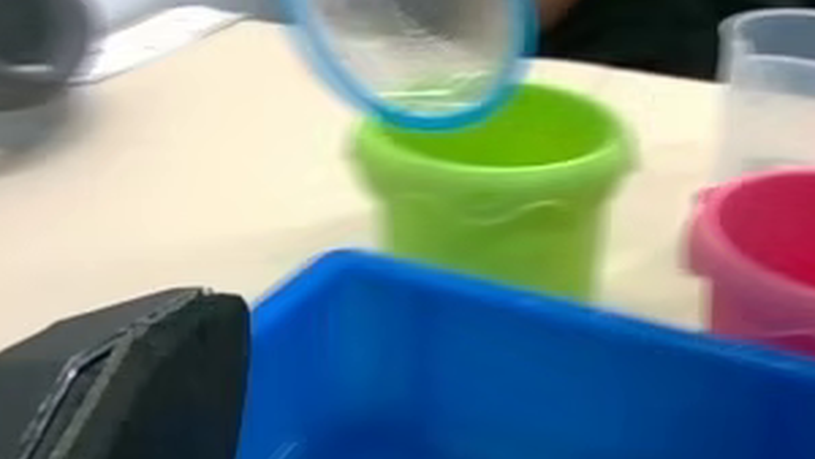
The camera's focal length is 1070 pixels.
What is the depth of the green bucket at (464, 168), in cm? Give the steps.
True span ~ 10.2 cm
Endpoints: (353, 141), (603, 203)
Span in pixels = sqrt((603 - 353)**2 + (203 - 141)**2) = 258 px
Depth = focal length * true span / span in pixels = 1070 * 10.2 / 258 = 42.3 cm
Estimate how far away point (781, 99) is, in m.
0.55
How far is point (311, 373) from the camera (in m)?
0.36
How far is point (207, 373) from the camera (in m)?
0.09
